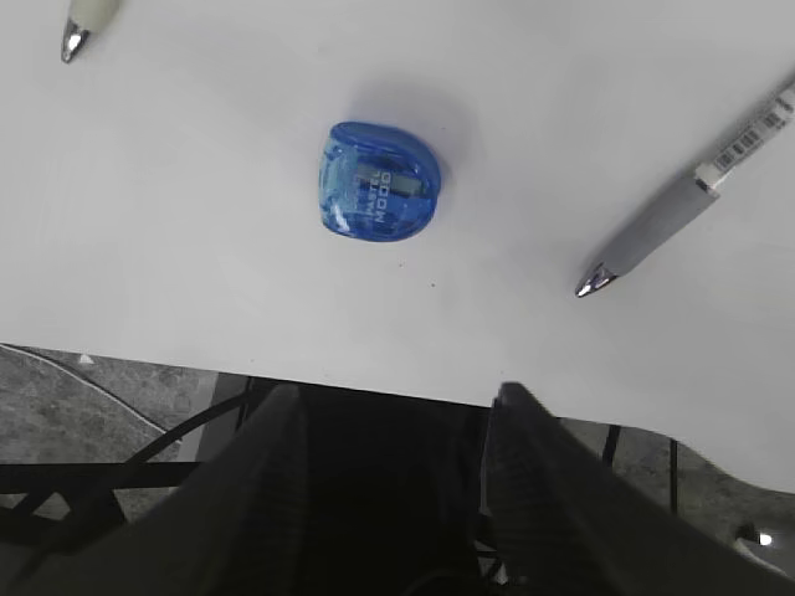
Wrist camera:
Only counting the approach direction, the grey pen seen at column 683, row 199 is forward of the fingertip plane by 8.5 centimetres.
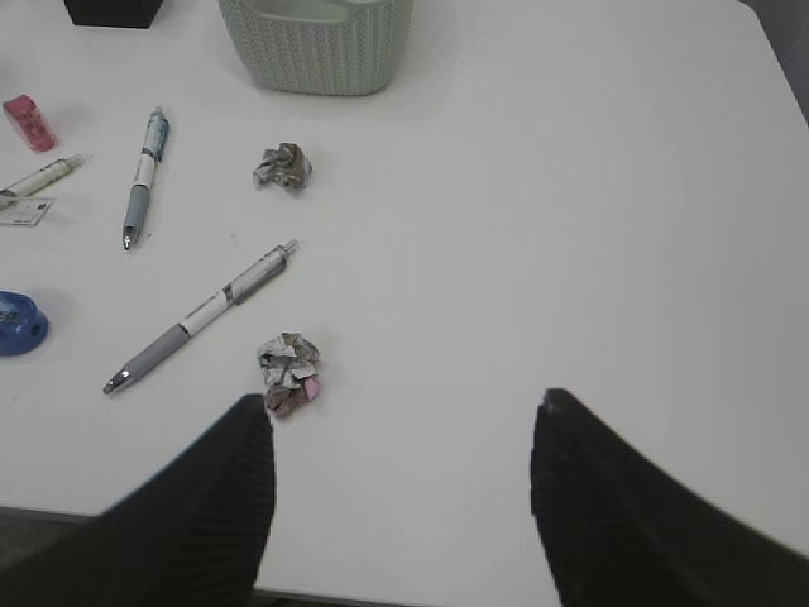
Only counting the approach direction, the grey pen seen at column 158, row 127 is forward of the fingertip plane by 40.0 centimetres.
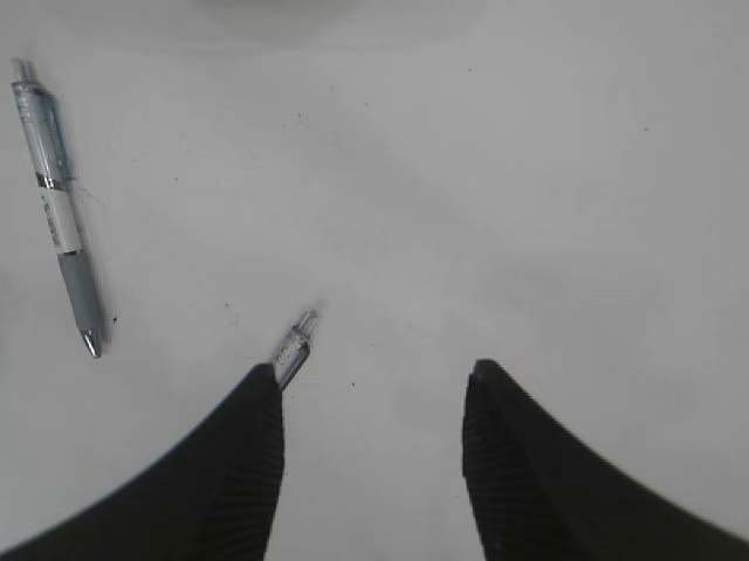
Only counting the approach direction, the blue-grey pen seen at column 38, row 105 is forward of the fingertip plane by 18.7 centimetres.
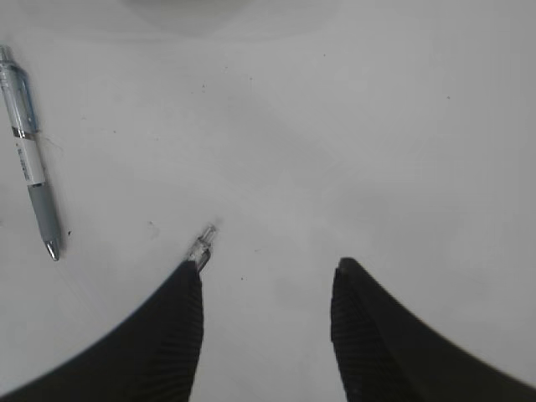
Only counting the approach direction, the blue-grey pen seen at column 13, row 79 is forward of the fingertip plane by 18.4 centimetres.
